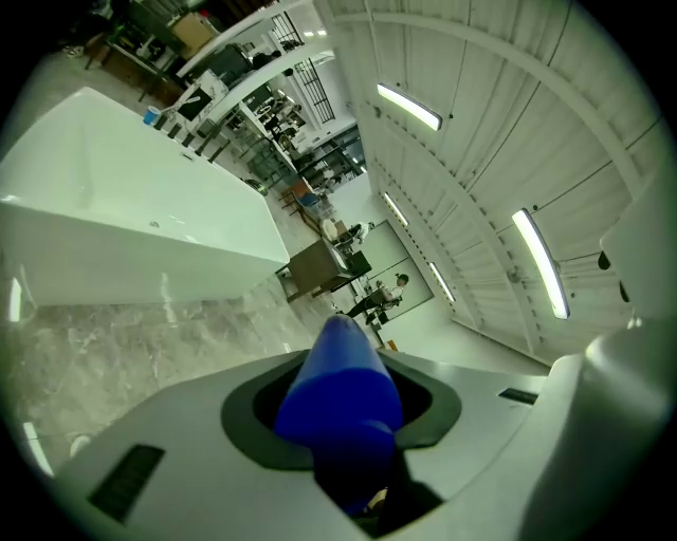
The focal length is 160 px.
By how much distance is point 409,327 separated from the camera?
15.678 feet

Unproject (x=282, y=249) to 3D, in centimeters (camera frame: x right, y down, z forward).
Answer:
(-40.6, -16.0, 113.9)

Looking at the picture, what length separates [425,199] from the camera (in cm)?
311.9

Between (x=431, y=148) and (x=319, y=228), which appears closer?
(x=431, y=148)

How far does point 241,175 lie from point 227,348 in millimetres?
2828

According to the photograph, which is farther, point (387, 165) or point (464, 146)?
point (387, 165)

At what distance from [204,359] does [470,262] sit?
159.66 inches

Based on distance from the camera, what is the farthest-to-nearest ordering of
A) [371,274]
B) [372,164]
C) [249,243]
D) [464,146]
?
[371,274] → [372,164] → [464,146] → [249,243]

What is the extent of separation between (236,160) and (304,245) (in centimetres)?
225.3

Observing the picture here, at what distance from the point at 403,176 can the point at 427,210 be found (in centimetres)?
101.8

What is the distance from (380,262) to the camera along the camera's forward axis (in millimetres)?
5293

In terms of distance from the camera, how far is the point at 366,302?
3007 mm

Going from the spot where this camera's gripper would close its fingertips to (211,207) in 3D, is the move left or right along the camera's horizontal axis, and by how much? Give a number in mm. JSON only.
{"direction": "left", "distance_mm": 684}

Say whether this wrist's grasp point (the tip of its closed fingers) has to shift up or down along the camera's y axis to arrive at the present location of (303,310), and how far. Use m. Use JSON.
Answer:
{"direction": "down", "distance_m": 0.463}

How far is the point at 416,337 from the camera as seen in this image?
4.601m

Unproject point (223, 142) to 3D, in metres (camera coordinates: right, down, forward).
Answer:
(-2.002, -2.275, 1.976)

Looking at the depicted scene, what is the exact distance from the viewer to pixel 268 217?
1.197 metres

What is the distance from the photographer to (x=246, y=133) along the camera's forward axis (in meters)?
2.168

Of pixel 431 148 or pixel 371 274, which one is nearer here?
pixel 431 148

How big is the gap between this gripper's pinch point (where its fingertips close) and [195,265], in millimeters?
790

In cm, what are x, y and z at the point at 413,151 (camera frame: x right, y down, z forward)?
(126.6, -202.9, 217.8)

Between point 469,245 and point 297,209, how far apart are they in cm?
407.7

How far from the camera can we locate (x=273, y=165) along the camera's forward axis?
10.052 feet

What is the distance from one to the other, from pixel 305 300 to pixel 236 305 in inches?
46.09

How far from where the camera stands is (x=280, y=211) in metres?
3.280

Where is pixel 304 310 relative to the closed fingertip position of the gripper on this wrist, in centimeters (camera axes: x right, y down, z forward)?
(-46.1, 46.6, 197.0)

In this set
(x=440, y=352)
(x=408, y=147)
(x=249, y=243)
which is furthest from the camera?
(x=440, y=352)
